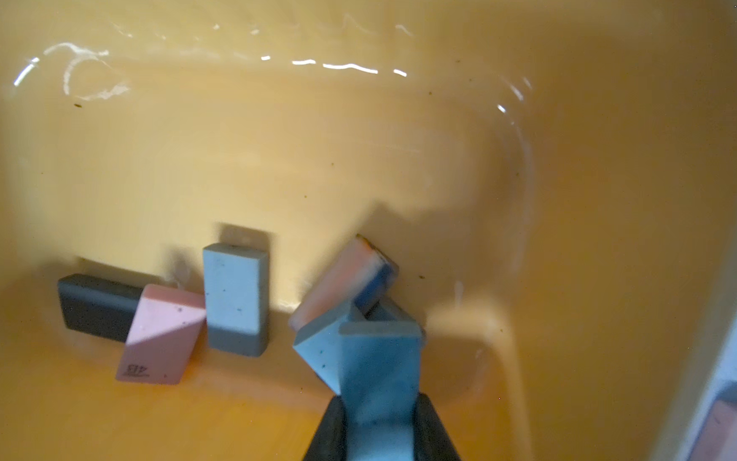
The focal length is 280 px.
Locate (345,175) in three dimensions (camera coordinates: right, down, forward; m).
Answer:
(-0.009, -0.020, 0.115)

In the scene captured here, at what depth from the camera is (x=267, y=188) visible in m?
0.120

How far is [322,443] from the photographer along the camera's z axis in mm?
70

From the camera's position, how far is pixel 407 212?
0.114 metres

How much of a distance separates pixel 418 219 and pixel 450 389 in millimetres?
73

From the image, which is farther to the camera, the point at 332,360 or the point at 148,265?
the point at 148,265

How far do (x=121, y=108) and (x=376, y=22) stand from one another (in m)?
0.111

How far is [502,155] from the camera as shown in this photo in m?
0.106

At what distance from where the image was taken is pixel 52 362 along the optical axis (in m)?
0.135

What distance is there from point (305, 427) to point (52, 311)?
0.138 metres

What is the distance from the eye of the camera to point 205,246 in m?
0.118

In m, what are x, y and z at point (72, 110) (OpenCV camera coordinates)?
(-0.127, -0.047, 0.125)

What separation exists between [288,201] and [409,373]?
78mm

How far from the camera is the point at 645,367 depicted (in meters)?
0.059

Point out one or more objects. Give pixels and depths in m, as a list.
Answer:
- pink-and-blue eraser (344, 280): 0.108 m

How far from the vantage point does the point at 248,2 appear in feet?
0.341

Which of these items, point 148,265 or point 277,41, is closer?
point 277,41
